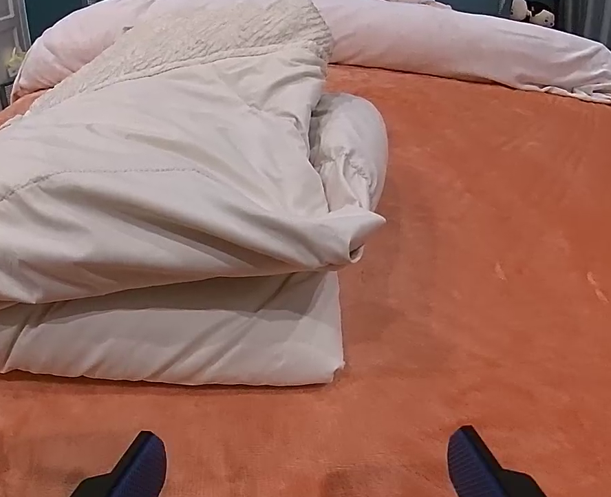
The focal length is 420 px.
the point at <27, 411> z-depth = 18.2 centimeters
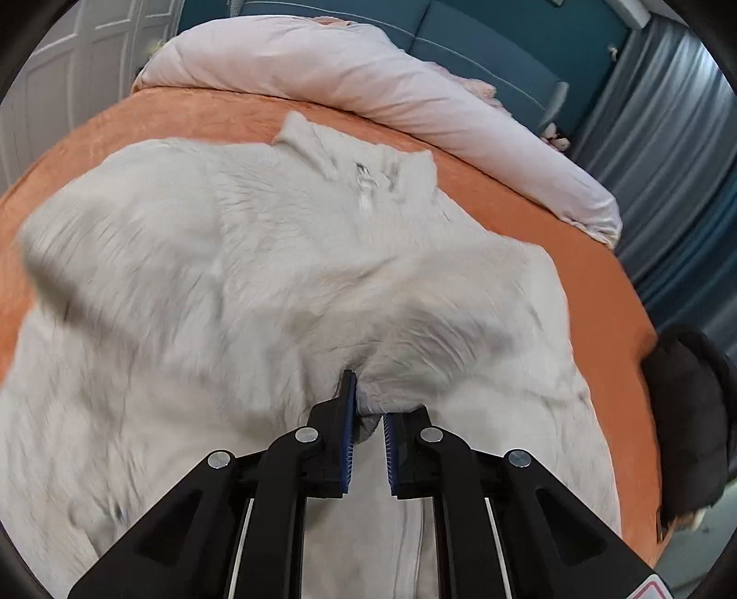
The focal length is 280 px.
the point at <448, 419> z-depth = 15.7 centimeters
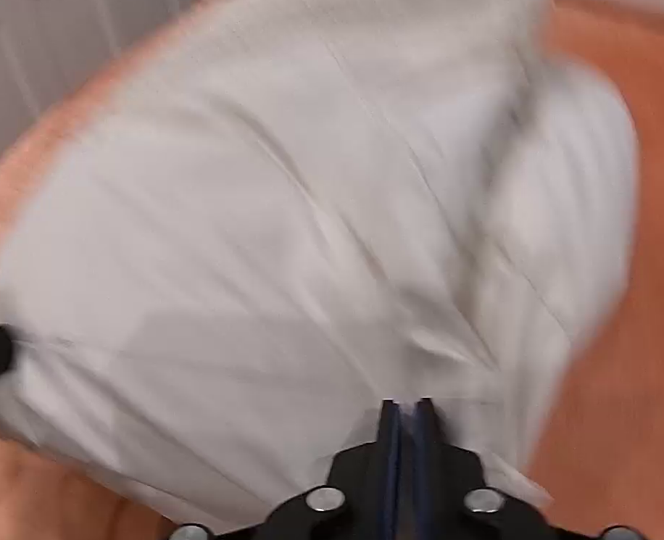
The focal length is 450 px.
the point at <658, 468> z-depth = 14.4 centimeters
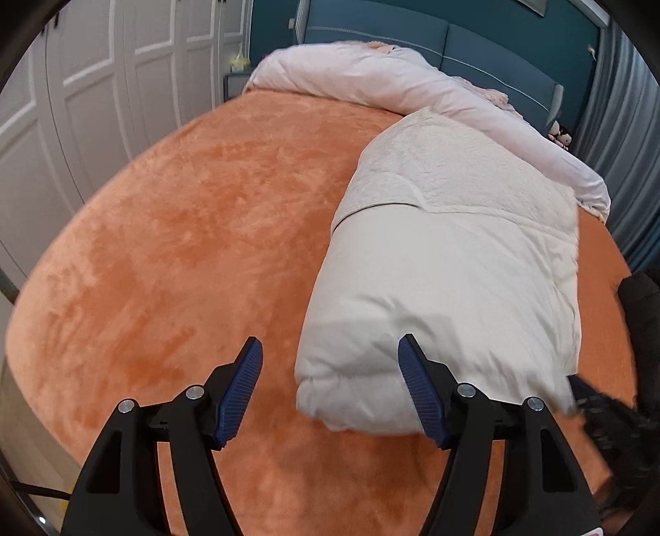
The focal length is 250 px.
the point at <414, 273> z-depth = 14.3 centimeters
